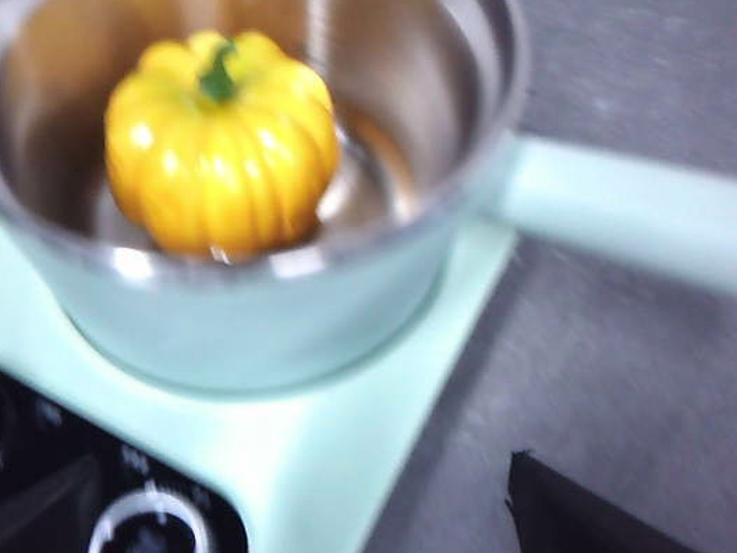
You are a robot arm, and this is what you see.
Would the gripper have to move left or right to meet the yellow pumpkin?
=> left
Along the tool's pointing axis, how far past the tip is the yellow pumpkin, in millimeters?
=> 103 millimetres
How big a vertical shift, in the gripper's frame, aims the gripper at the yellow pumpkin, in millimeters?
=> 55 millimetres up
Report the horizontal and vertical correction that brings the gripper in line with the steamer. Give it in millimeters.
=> 11 millimetres left; 16 millimetres up
